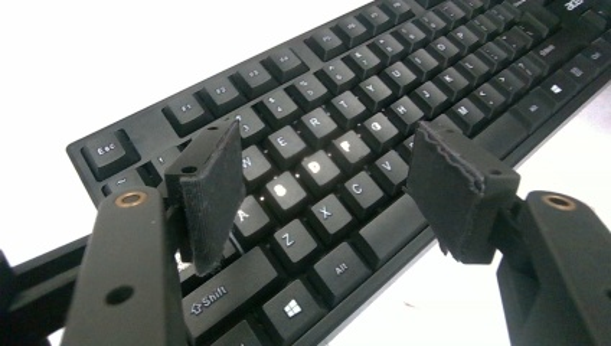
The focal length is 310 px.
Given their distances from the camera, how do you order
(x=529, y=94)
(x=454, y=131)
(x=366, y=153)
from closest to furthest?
(x=454, y=131) < (x=366, y=153) < (x=529, y=94)

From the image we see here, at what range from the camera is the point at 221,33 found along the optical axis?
7.72 inches

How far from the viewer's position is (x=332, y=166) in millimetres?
139

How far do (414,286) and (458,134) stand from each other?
0.08 m

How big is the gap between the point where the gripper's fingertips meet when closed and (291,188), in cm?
3.0

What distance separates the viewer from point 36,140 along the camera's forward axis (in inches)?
5.94

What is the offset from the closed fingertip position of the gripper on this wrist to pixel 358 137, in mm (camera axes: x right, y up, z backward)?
(20, 12, -40)

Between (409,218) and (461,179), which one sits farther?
(409,218)

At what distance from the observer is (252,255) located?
0.12 meters

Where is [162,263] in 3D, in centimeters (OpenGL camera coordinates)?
(-2.6, -1.7, -5.7)

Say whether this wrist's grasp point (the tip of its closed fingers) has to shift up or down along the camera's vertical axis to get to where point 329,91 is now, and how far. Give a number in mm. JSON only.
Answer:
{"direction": "up", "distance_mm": 38}

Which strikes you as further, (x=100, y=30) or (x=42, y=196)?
(x=100, y=30)

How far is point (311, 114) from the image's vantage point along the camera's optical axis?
0.492 feet

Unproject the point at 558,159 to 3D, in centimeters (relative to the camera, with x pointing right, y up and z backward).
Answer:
(14.7, 0.8, -18.0)

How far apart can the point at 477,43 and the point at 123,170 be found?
0.20m

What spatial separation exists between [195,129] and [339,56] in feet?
0.29

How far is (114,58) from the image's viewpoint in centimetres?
17.8

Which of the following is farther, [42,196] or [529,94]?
[529,94]

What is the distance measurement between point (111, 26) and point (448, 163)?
207mm

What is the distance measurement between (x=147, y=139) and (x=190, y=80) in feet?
0.17

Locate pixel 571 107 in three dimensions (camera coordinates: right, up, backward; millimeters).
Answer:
(153, 38, -178)

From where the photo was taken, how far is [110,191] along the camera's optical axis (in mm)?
125

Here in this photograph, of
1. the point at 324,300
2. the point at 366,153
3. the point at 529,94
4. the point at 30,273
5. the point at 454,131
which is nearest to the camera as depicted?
the point at 30,273

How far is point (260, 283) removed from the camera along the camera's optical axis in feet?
0.38

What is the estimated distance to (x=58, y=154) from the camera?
14.9 centimetres

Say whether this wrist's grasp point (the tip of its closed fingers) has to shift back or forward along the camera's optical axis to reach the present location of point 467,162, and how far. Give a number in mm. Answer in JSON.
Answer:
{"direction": "back", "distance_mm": 28}

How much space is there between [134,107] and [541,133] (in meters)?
0.22
